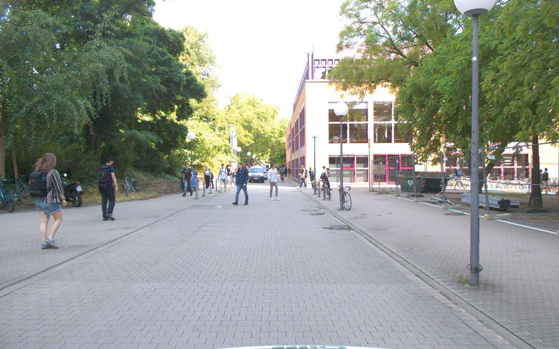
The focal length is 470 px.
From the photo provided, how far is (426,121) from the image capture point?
62.9 ft

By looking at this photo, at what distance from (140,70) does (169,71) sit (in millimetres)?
2036

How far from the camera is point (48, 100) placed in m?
14.9

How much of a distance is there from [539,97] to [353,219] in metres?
6.00

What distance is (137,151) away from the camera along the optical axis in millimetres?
28980

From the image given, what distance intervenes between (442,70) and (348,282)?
12.7 metres

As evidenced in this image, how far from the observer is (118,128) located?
28386mm

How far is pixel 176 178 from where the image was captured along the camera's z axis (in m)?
31.5

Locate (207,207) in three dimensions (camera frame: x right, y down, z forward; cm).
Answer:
(-312, 140, 1916)

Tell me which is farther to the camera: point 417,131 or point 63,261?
point 417,131

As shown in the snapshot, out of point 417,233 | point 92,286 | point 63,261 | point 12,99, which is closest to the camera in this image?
point 92,286

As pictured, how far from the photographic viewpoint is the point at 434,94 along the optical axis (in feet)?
62.8

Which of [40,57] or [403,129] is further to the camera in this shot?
[403,129]

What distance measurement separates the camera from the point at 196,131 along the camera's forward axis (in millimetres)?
41160

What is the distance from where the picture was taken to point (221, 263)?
7.76 m

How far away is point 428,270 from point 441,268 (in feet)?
0.76

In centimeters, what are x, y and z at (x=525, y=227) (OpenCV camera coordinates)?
(579, 127, 1124)

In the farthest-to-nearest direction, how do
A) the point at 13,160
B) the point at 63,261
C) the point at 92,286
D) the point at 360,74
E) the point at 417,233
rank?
the point at 360,74 > the point at 13,160 > the point at 417,233 > the point at 63,261 > the point at 92,286

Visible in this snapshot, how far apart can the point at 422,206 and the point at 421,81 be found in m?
5.09

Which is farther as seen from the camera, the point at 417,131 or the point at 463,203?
the point at 417,131

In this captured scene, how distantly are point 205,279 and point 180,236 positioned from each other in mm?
4386

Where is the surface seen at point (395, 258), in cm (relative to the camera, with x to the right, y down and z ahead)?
(196, 146, 825)

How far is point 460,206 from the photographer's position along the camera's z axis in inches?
662
